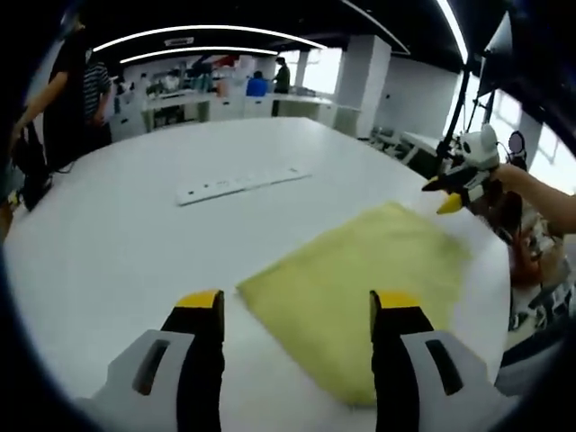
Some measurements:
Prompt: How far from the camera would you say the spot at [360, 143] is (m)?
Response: About 0.782 m

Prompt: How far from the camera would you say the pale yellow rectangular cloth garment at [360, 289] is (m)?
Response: About 0.209 m

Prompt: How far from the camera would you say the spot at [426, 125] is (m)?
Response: About 3.330 m

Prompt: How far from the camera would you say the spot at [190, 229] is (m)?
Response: About 0.248 m

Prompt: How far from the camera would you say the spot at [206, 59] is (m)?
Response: About 4.045 m

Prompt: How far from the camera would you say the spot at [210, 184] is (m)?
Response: About 0.345 m

